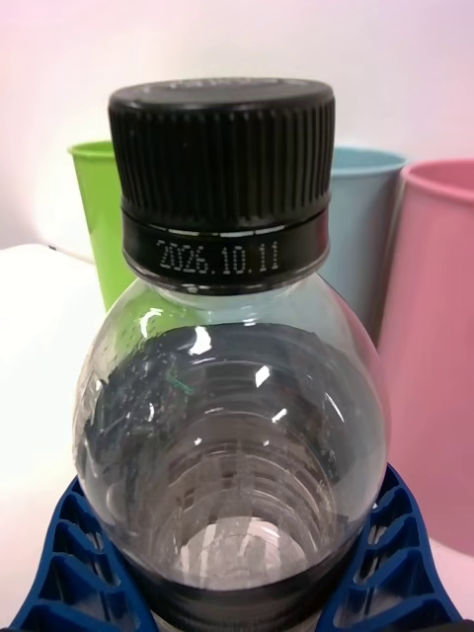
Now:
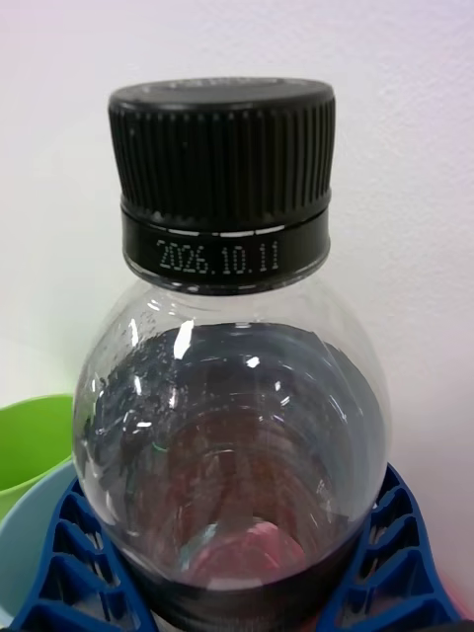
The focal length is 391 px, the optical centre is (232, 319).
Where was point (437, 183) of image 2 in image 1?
out of view
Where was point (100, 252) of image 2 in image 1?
out of view
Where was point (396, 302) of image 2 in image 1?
out of view
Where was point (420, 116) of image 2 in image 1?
out of view
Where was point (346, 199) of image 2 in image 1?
out of view
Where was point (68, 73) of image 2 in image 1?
out of view
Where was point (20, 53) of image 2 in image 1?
out of view
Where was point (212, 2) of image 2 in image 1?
out of view
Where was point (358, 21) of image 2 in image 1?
out of view
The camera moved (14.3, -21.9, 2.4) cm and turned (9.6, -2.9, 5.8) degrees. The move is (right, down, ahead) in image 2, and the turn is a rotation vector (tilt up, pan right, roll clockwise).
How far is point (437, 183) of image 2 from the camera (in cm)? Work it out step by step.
Match in image 1: out of view, so can't triangulate
Estimated depth ≈ 16.8 cm
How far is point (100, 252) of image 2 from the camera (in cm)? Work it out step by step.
Match in image 1: out of view, so can't triangulate
Estimated depth ≈ 33.2 cm
